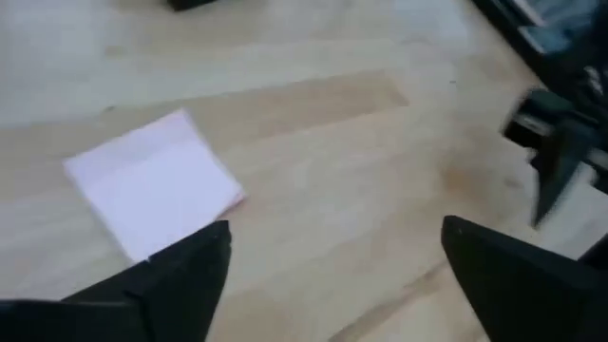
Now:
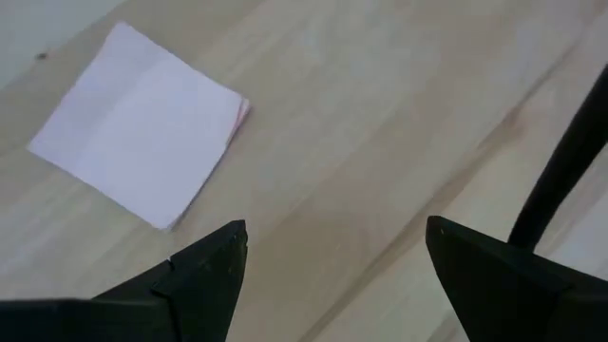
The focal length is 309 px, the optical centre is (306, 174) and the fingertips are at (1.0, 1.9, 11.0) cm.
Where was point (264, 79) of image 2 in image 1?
[263, 181]
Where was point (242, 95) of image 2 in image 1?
[242, 186]
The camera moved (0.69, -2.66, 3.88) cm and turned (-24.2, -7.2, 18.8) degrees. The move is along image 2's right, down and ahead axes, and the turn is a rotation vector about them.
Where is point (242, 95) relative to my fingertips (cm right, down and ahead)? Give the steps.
In image 1: (242, 186)
Lens distortion: small
With the camera's turn undone = (242, 186) rotated by (24.2, 7.2, -18.8) degrees = (264, 68)
Disparity in y = 68 − 95 = -27 px
Pixels from centre = 68 − 174 = -106 px
Depth = (focal length × move down − pixels from centre × move ahead) ÷ disparity = (309 × (-2.66) − (-106) × 3.88) ÷ (-27) = (-821.94 − (-411.28)) ÷ (-27) = -410.66 ÷ (-27) = 15.2 cm
Right of the camera = (x − centre x) × depth ÷ focal length = (242 − 306) × 15.2 ÷ 309 = -3.1 cm
Down from the camera = (y − centre y) × depth ÷ focal length = (95 − 174) × 15.2 ÷ 309 = -3.9 cm
Offset = (right, down, depth) − fingertips = (-3.1, -3.9, 15.2) − (1.0, 1.9, 11.0) = (-4.1, -5.8, 4.2) cm
Between the fingers? no
